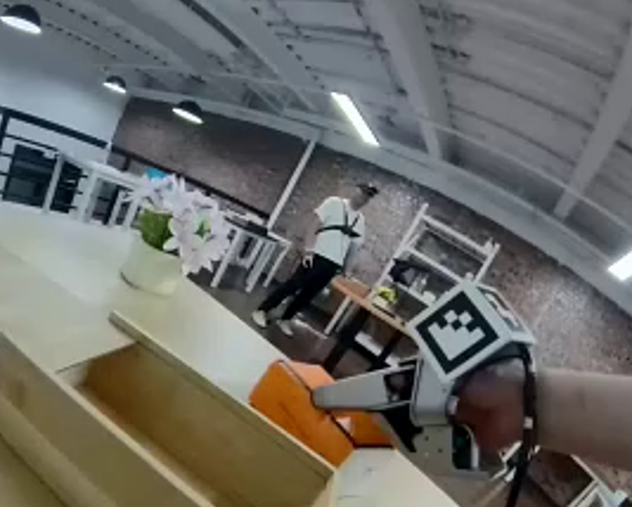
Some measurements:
Question: Please compute the straight-line distance between the container at (107,463) and the pack at (311,403). Use centimeters. Leave out the unit.
Answer: 24.2

Question: Along the viewing direction, how far away is the pack at (311,403) in centimeters? Leave out the unit.
Answer: 35.4

Question: If I'm looking through this camera, how far away is the container at (107,463) in centimeters? Leave out the unit.
Answer: 13.9

Question: closest to cam between the spot at (84,330) and the spot at (460,271)?
Answer: spot at (84,330)

Question: Where along the depth axis is the spot at (420,105), counting from the camera in centimeters? Leave out the unit.
Answer: 395.3

